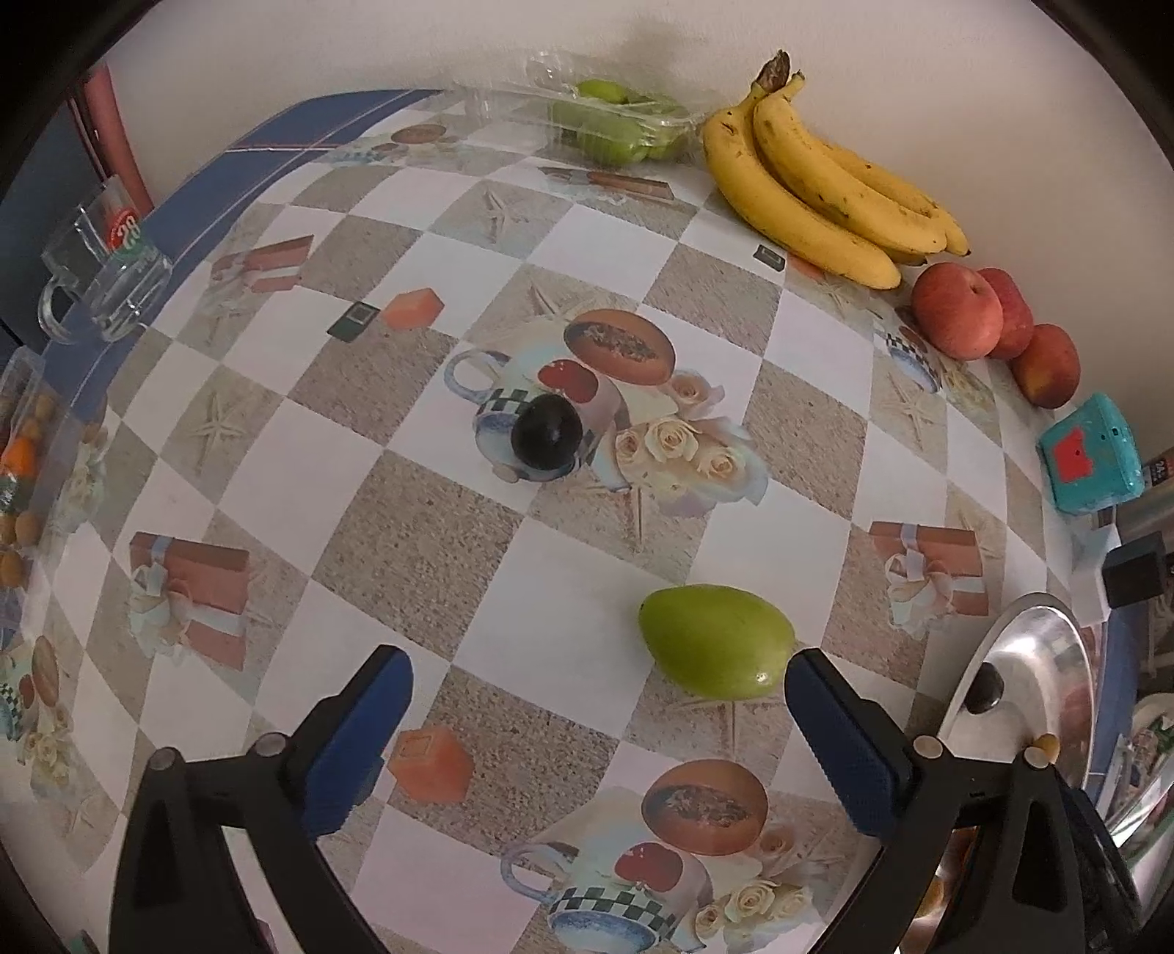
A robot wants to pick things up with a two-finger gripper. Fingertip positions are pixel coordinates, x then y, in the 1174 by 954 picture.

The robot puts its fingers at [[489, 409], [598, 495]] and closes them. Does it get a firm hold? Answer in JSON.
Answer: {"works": true}

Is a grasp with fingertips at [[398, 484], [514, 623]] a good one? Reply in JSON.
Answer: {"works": false, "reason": "misses"}

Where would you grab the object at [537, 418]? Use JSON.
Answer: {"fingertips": [[484, 442], [609, 447]]}

